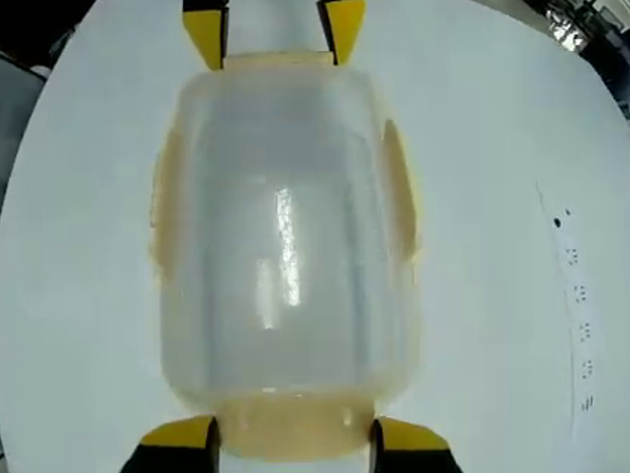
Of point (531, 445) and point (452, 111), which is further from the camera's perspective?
point (452, 111)

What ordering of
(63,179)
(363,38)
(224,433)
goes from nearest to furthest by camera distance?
(224,433) < (63,179) < (363,38)

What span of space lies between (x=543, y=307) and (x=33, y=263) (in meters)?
0.469

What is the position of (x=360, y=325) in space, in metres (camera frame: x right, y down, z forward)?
(0.032, 0.060, 0.206)

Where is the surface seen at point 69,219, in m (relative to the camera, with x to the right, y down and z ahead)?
(-0.205, -0.019, 0.207)

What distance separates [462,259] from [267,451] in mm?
210

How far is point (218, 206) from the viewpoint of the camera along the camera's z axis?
21.4 cm

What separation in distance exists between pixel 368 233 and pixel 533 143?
282 millimetres

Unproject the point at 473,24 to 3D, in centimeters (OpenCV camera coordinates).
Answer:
(28.0, -37.5, 40.8)

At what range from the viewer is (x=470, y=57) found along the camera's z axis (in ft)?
1.170

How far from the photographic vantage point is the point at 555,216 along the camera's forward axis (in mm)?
283

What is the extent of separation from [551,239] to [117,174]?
16.76 inches

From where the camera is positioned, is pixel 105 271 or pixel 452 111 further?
pixel 452 111

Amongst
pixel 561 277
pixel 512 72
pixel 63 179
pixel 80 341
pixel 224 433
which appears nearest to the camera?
pixel 224 433

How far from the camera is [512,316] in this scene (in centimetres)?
23.4

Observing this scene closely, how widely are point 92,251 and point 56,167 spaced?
0.109m

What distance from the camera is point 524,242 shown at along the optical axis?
0.858ft

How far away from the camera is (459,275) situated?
238 millimetres

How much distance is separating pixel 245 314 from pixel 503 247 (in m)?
0.231

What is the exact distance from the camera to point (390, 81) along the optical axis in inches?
11.92

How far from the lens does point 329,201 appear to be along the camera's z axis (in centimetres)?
22.5

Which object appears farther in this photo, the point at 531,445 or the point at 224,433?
the point at 531,445

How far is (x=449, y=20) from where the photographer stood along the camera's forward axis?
0.394 metres
